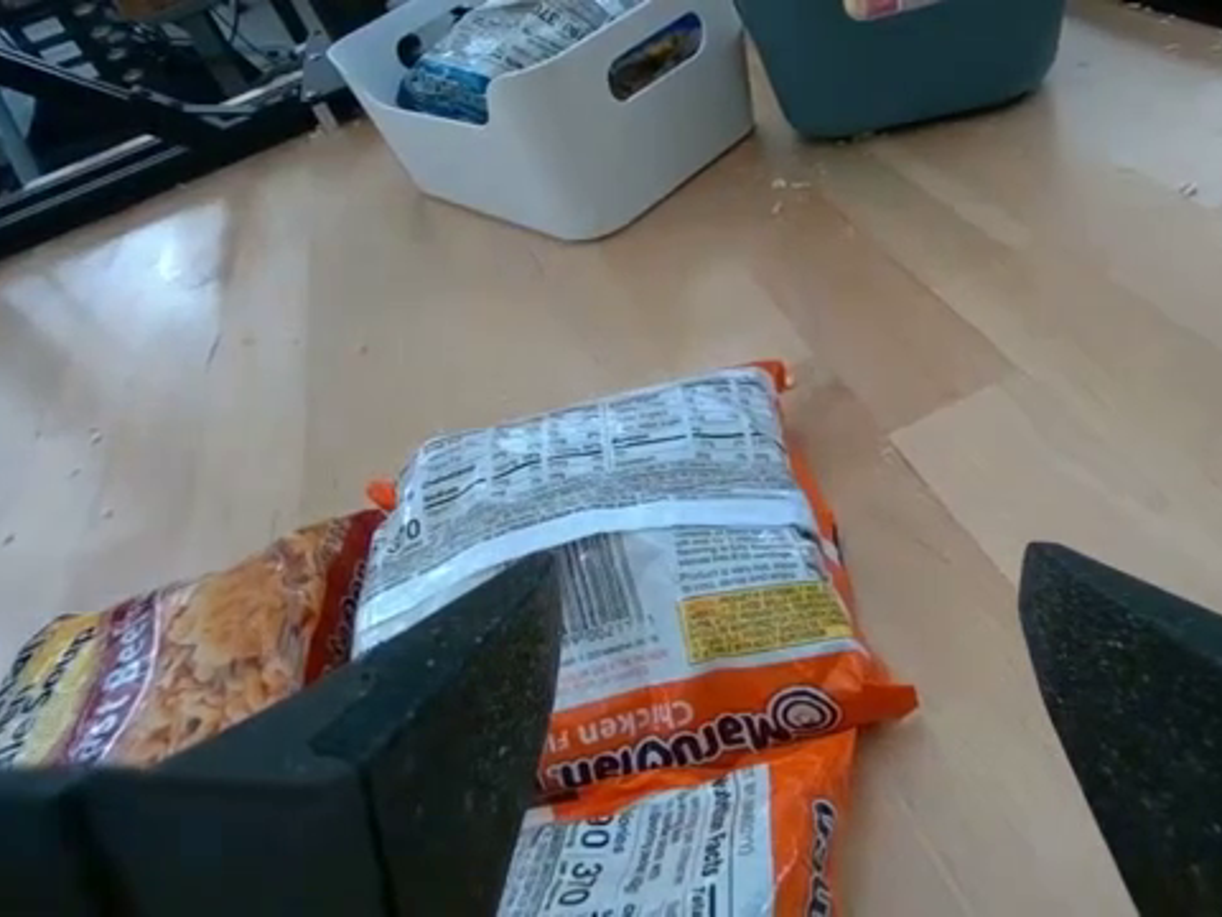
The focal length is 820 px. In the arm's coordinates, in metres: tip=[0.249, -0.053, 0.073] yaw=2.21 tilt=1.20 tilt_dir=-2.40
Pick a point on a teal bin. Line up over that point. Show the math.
Teal bin: pixel (871, 75)
Spot straight below the gripper: (845, 772)
Offset right in the picture ≈ 0.050 m
Offset up in the picture ≈ 0.303 m
Picture right, in the arm's axes = (cos(yaw), sin(yaw)) = (cos(2.21), sin(2.21)) = (-0.597, 0.803)
Picture up, in the arm's axes = (-sin(yaw), cos(yaw)) = (-0.803, -0.597)
Move = offset right × picture right + offset up × picture up = 0.050 × (-0.597, 0.803) + 0.303 × (-0.803, -0.597) = (-0.273, -0.141) m
New position = tip + move = (0.249, -0.053) + (-0.273, -0.141) = (-0.024, -0.194) m
Length of the move = √((-0.273)² + (-0.141)²) = 0.307 m
Lined up before moving (within 0.02 m)? 0.307 ≥ 0.02, so no
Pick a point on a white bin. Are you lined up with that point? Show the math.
White bin: pixel (576, 156)
Spot straight below the gripper: (845, 772)
Offset right in the picture ≈ -0.075 m
Offset up in the picture ≈ 0.268 m
Picture right, in the arm's axes = (cos(yaw), sin(yaw)) = (cos(2.21), sin(2.21)) = (-0.597, 0.803)
Picture up, in the arm's axes = (-sin(yaw), cos(yaw)) = (-0.803, -0.597)
Move = offset right × picture right + offset up × picture up = -0.075 × (-0.597, 0.803) + 0.268 × (-0.803, -0.597) = (-0.170, -0.220) m
New position = tip + move = (0.249, -0.053) + (-0.170, -0.220) = (0.079, -0.273) m
Length of the move = √((-0.170)² + (-0.220)²) = 0.278 m
Lined up (within 0.02 m)? 0.278 ≥ 0.02, so no
